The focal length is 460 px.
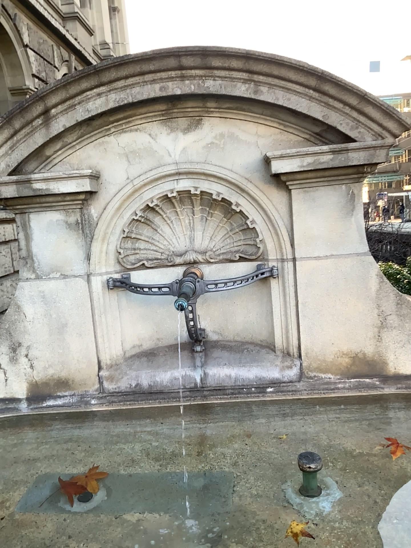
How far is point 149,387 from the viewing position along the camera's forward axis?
2.08m

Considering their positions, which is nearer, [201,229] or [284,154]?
[284,154]

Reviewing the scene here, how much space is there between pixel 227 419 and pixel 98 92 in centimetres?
150

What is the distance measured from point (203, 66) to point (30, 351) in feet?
4.73

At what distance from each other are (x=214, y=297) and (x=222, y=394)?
1.44 feet

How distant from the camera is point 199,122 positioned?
1918 millimetres

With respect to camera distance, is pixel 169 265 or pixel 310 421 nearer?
pixel 310 421

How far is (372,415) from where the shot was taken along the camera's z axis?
1.90m

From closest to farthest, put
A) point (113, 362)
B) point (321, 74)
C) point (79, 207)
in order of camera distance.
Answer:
point (321, 74) < point (79, 207) < point (113, 362)

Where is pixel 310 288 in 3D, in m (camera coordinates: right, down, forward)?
(0.46, 0.09, 1.97)

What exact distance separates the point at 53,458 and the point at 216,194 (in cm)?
143

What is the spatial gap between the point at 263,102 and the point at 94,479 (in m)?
1.75

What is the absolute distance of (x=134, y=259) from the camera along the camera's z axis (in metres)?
2.10

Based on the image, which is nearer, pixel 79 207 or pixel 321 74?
pixel 321 74

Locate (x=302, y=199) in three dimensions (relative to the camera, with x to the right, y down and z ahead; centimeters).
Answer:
(41, -29, 191)

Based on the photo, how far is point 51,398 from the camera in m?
2.12

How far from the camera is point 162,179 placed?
1973mm

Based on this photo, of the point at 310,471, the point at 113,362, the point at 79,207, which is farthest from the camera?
the point at 113,362

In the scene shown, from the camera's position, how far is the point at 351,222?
1.91 meters

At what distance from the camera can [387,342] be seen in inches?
78.3

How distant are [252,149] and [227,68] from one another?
352mm

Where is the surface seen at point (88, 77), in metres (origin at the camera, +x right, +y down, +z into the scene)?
(-0.46, -0.75, 1.79)

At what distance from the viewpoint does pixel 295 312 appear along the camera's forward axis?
2.01 metres
